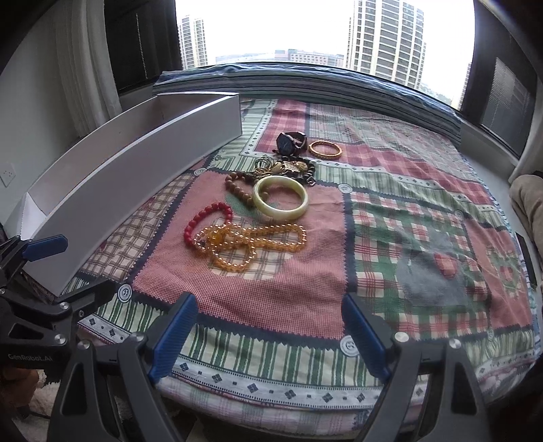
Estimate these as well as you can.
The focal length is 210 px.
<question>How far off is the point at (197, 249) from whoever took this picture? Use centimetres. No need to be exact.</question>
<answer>It's about 23 cm away.</answer>
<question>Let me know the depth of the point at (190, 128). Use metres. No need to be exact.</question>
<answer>Roughly 0.30 m.</answer>
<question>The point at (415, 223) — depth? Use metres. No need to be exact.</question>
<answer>0.26 m.</answer>
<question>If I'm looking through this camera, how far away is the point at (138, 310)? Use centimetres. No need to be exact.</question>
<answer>It's about 18 cm away.</answer>
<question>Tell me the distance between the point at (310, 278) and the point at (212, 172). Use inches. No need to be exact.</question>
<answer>roughly 9 in</answer>
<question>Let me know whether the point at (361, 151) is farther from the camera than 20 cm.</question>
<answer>yes</answer>
